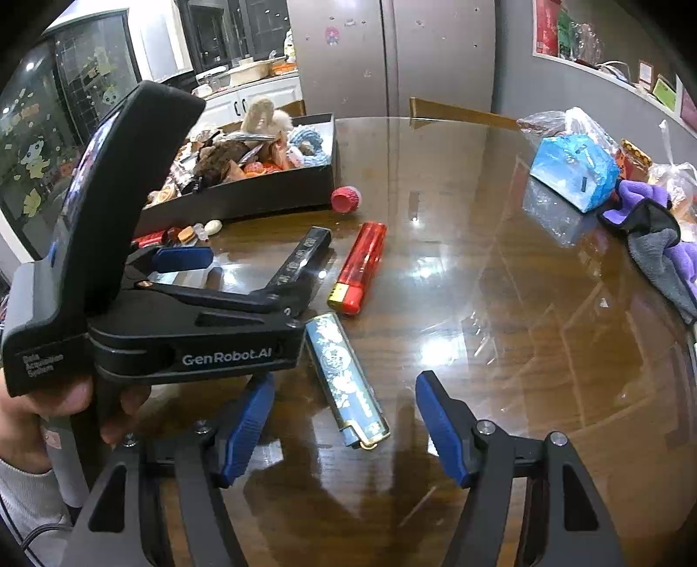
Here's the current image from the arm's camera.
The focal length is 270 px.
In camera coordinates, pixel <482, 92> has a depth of 82.5 cm.
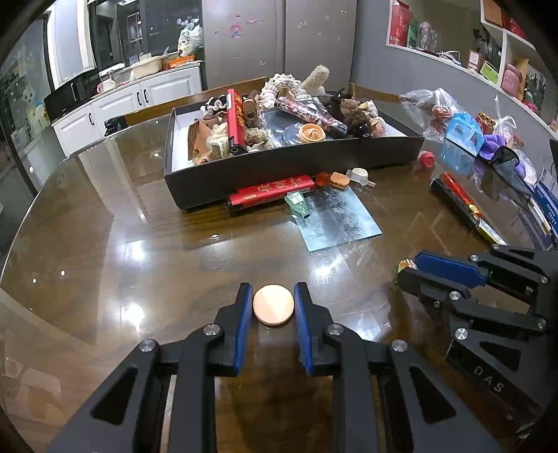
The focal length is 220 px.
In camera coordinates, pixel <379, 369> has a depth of 6.3 cm.
